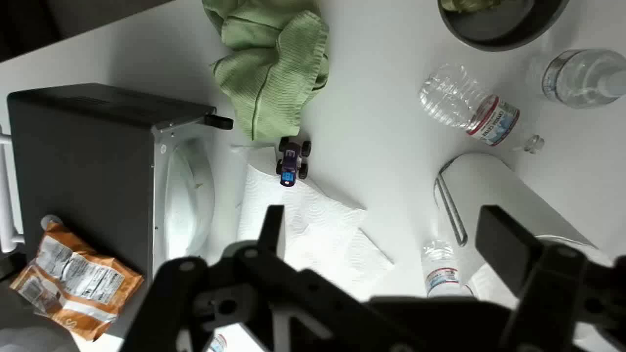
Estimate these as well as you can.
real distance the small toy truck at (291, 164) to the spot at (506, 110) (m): 0.330
